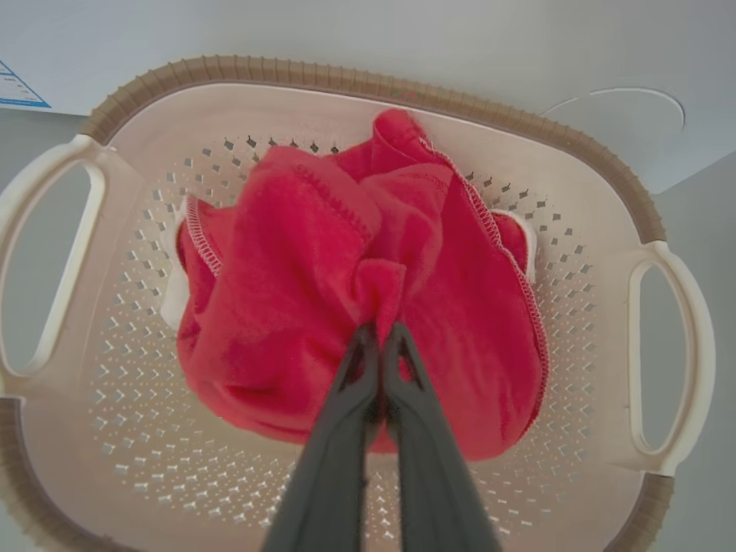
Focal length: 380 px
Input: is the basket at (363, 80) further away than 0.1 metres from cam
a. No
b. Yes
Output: b
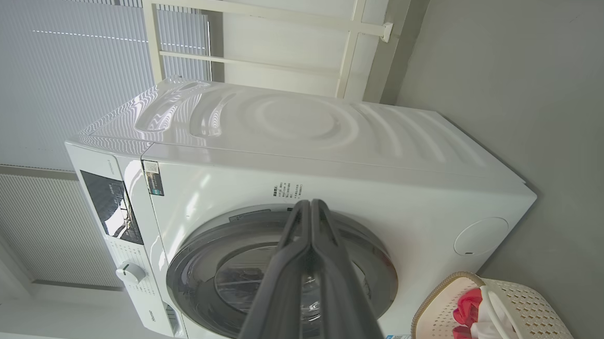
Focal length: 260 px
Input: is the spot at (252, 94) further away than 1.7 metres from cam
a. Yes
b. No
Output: b
